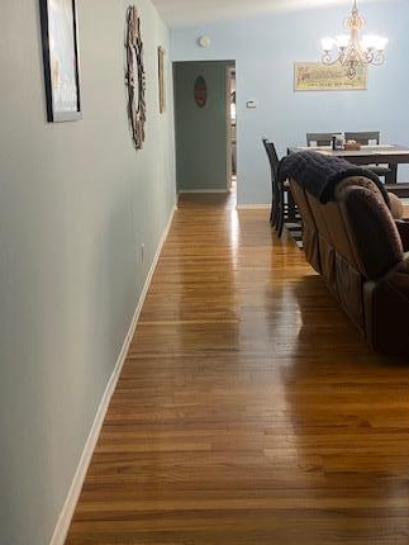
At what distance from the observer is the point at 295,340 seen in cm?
356

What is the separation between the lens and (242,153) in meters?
8.01

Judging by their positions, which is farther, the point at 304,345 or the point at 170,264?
the point at 170,264

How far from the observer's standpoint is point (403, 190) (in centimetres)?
554

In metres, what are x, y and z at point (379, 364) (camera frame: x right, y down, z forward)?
(0.92, 0.48, 3.21)

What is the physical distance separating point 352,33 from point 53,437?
5601 mm

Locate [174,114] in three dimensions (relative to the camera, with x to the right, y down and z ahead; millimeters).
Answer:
(-439, -2278, 8657)

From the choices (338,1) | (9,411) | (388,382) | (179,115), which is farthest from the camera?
(179,115)

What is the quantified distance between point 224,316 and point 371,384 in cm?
125

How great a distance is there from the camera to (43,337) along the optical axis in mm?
1815

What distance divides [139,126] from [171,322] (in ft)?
4.57

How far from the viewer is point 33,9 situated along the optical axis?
1.70 metres

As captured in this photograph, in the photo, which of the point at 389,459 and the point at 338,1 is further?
the point at 338,1

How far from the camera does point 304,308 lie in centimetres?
410

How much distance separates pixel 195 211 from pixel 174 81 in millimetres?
2500

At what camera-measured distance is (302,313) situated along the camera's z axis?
4004mm

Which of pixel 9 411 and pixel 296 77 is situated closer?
pixel 9 411

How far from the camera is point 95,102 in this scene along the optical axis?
107 inches

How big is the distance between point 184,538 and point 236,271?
3.17 m

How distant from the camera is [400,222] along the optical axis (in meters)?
3.89

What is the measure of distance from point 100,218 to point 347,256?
142 centimetres

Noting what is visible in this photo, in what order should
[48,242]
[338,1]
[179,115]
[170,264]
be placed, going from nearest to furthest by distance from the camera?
1. [48,242]
2. [170,264]
3. [338,1]
4. [179,115]

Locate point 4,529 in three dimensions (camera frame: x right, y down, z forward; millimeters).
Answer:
(-468, 598, 1475)
